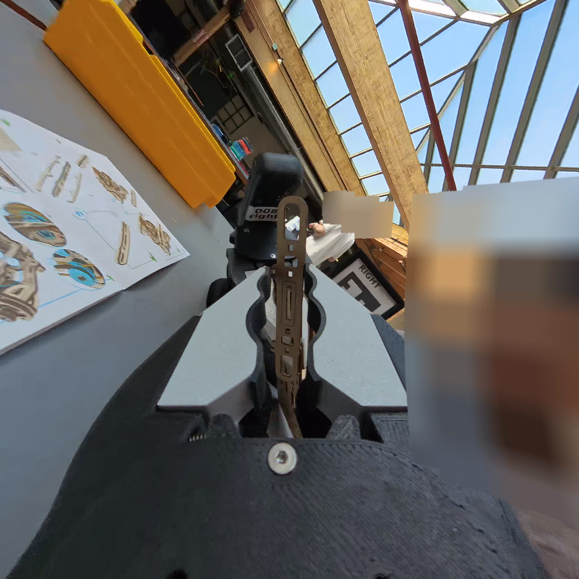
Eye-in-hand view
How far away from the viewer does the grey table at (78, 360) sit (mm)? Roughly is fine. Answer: Roughly 127 mm.
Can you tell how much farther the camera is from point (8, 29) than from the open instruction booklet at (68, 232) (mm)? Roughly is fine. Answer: Roughly 95 mm.
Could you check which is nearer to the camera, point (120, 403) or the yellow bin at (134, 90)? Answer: Point (120, 403).
